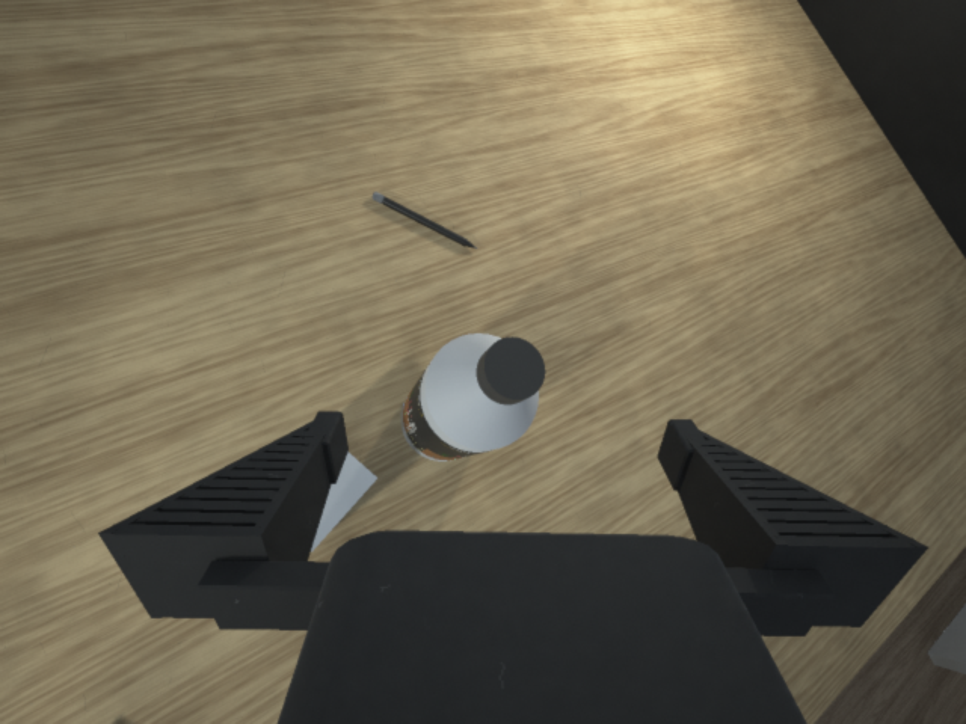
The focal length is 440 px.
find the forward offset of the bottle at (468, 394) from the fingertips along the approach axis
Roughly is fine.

8 centimetres.

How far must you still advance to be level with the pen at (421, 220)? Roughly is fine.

29 centimetres.

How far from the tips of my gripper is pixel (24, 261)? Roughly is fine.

37 centimetres.

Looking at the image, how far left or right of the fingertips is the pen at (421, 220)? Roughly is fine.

6 centimetres left.

